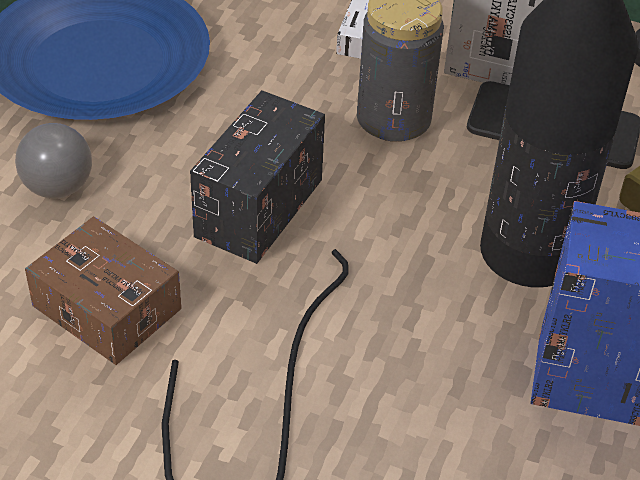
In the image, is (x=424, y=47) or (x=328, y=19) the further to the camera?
(x=328, y=19)

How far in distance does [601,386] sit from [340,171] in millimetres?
335

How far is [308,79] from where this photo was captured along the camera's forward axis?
1.255 m

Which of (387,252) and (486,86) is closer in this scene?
(387,252)

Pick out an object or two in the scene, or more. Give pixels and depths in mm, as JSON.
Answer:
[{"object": "jar", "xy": [399, 67], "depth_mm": 1124}]

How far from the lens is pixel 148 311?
3.289 ft

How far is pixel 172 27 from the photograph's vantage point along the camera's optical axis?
50.64 inches

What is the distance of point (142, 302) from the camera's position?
0.988m

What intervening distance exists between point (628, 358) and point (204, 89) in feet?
1.703

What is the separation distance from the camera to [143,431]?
3.154 ft

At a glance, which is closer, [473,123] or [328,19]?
[473,123]

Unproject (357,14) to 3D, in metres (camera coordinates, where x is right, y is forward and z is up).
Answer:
(0.038, 1.288, 0.231)

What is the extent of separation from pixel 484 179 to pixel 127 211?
0.328 m

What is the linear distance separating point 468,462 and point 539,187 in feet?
0.729

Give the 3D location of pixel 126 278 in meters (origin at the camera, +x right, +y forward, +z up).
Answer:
(-0.154, 1.003, -0.031)

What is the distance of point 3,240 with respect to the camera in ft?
3.582

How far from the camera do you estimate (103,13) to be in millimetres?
1306

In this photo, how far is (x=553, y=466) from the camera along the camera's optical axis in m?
0.953
